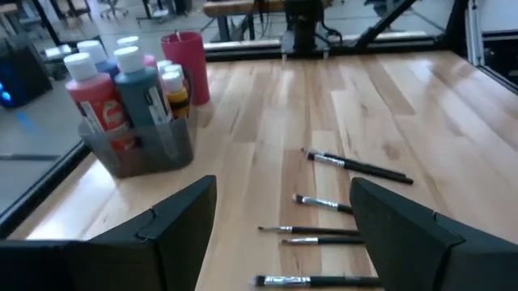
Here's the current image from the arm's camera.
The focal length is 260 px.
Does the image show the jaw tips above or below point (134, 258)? Above
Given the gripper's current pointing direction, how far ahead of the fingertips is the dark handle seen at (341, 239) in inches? 4.8 inches
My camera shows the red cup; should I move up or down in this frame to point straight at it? Up
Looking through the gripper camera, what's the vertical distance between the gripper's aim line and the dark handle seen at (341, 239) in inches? Down: 4.9 inches
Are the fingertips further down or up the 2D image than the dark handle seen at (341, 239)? Up
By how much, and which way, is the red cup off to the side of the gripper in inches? Left: 5.8 inches
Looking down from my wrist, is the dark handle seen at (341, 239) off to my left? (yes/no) No
